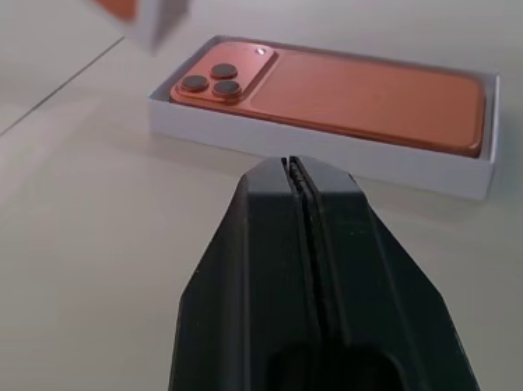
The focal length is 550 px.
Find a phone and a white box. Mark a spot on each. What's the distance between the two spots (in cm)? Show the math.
Phone: at (386, 102), depth ≈ 27.8 cm
White box: at (449, 173), depth ≈ 24.7 cm
Difference in the image plane ≈ 3.9 cm
Depth difference = 27.8 - 24.7 = 3.1 cm
Total distance = √(difference in the image plane² + depth difference²) = √(3.9² + 3.1²) = 5.0 cm
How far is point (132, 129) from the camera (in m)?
0.316
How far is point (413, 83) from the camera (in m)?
0.296
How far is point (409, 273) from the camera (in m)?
0.067
